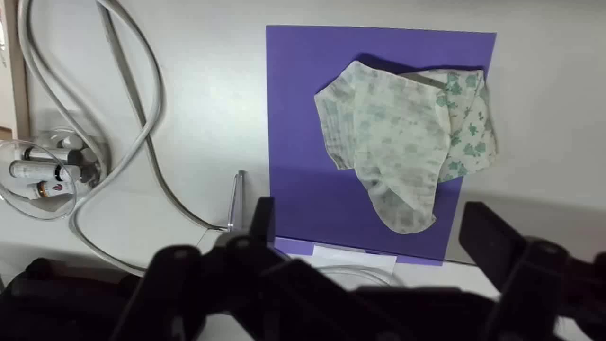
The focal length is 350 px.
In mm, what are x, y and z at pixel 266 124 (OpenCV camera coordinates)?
(-51, -62, 458)

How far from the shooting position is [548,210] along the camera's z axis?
0.470 meters

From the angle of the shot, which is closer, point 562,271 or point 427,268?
point 562,271

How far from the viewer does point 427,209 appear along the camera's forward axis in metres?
0.455

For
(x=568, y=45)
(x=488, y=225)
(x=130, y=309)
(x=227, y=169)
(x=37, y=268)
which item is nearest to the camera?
(x=130, y=309)

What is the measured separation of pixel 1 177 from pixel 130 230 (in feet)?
0.627

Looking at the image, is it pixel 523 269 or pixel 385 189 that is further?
pixel 385 189

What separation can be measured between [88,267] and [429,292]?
2.179 ft

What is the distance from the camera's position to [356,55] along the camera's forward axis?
1.341 feet

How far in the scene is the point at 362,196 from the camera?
1.597 ft

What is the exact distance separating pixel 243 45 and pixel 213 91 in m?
0.071

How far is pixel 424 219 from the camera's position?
0.475 metres

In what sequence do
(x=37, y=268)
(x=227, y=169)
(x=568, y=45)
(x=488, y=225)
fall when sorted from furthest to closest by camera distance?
1. (x=37, y=268)
2. (x=227, y=169)
3. (x=568, y=45)
4. (x=488, y=225)

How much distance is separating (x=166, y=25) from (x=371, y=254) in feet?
1.367

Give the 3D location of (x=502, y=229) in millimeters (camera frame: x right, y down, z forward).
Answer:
(74, 22, 131)

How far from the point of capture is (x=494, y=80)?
0.406 metres

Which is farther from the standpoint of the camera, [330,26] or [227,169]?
[227,169]

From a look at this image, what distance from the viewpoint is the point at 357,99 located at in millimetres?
412

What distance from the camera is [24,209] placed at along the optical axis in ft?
1.809

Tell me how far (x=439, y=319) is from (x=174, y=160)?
46.9cm

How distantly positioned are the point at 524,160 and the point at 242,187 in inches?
14.82

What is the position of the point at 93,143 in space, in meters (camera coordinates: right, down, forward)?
(-0.296, -0.040, 0.486)

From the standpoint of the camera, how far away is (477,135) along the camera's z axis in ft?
1.392
